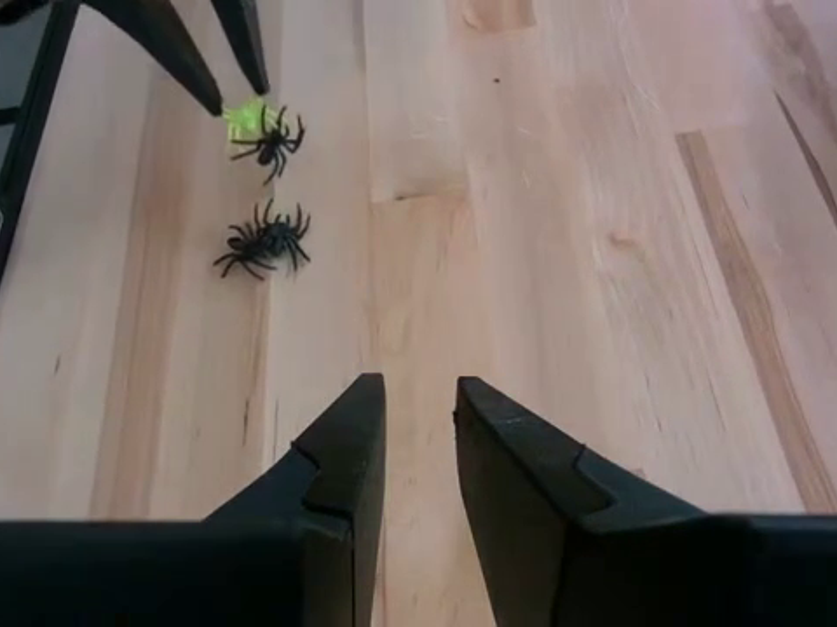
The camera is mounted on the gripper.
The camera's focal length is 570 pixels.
Is the black spider decoration at (265, 237) to the gripper's left or to its right?
The answer is left.

How far to go forward till I'm level with the black spider decoration at (265, 237)?
15.2 cm along the approach axis.

